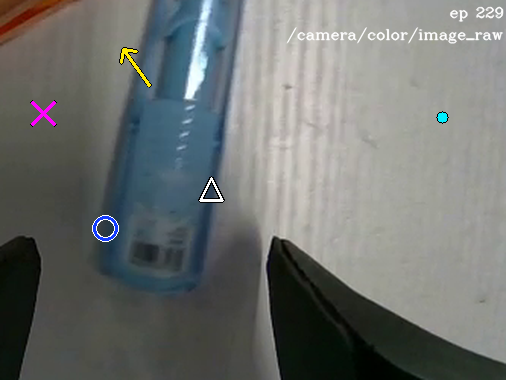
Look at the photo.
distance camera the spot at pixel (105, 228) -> 0.153m
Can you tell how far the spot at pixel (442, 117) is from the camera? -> 0.170m
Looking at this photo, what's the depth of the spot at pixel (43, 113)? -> 0.151m
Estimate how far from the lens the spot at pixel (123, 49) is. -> 0.153m
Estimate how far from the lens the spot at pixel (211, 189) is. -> 0.153m
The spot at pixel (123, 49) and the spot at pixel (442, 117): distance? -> 0.088m
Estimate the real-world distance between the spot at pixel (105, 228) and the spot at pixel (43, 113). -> 0.035m
